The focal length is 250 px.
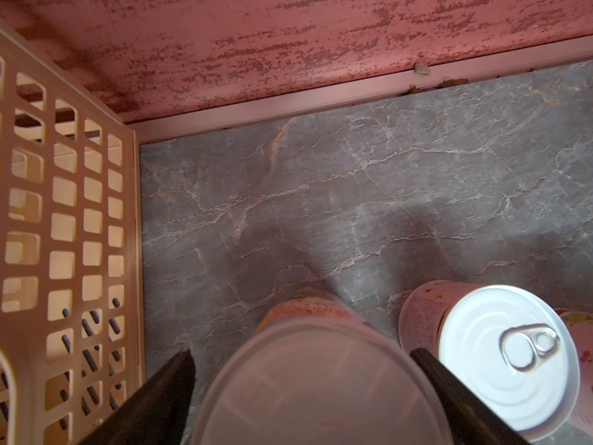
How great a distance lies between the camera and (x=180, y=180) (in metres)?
0.23

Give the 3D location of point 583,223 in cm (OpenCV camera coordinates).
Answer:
(24.1, 0.1, 20.4)

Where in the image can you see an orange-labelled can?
(313, 385)

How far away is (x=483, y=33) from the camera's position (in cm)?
22.8

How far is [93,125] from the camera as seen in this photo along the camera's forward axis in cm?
18.6

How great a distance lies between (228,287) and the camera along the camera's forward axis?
0.21m

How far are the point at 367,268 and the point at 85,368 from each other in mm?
199

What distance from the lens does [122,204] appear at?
20.2 cm

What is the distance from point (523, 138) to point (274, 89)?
23.3 cm

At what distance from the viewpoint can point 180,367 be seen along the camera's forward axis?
0.09m

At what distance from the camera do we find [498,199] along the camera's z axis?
0.21 metres

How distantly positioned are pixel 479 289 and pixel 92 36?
29.0 centimetres

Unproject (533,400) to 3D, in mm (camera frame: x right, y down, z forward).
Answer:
(129, 90, 133)

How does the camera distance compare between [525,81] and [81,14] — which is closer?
[81,14]

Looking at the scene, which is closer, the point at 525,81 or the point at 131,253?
the point at 131,253

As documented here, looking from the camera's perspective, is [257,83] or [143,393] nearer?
[143,393]

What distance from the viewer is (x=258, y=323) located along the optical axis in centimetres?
20.2

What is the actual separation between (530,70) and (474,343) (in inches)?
9.96
